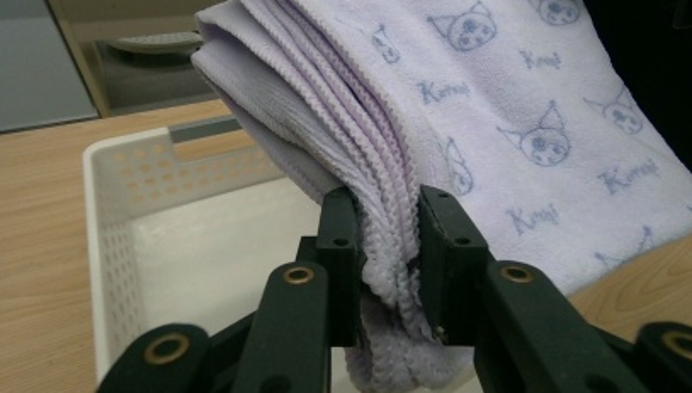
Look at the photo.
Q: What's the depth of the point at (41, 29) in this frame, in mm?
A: 1078 mm
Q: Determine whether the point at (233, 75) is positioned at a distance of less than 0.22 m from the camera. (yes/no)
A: Yes
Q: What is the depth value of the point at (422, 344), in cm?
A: 9.4 cm
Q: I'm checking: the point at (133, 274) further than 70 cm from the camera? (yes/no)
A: No
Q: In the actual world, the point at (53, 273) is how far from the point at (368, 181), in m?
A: 0.332 m
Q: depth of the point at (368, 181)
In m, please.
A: 0.096 m
